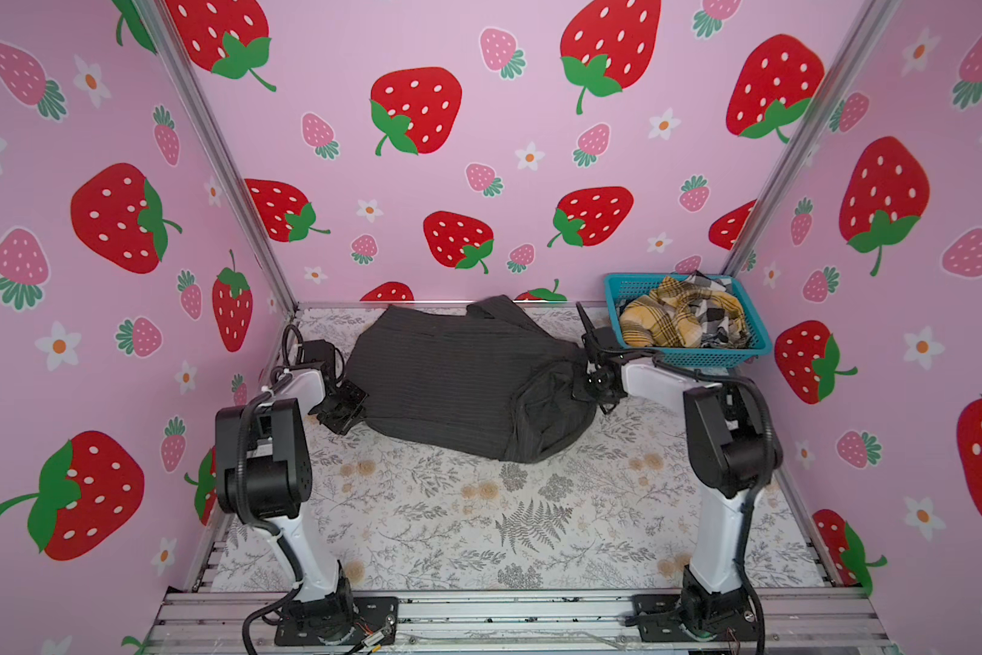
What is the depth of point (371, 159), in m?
0.956
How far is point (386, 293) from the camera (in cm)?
124.5
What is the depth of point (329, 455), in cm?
95.3
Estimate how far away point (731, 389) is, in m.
0.592
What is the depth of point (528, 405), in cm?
100.9
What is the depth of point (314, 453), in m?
0.956
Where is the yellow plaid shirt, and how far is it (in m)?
(667, 316), 1.071 m
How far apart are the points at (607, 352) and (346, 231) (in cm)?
69.8
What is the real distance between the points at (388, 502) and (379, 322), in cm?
49.5
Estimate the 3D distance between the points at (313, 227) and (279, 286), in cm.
21.4
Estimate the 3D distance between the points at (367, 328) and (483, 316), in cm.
31.3
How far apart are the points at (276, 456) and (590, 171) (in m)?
0.842
